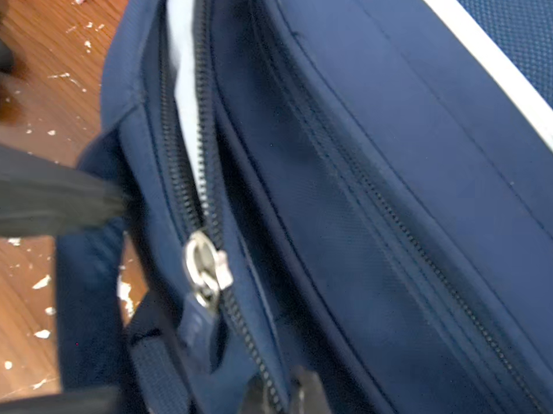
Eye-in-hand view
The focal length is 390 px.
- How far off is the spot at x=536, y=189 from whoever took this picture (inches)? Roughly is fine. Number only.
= 6
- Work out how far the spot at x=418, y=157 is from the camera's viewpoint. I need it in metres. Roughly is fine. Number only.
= 0.13
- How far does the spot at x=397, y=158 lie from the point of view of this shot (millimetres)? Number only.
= 131
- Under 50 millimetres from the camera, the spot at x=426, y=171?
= No.
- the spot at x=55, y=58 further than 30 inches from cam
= No.
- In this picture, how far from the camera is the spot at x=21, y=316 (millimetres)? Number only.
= 255
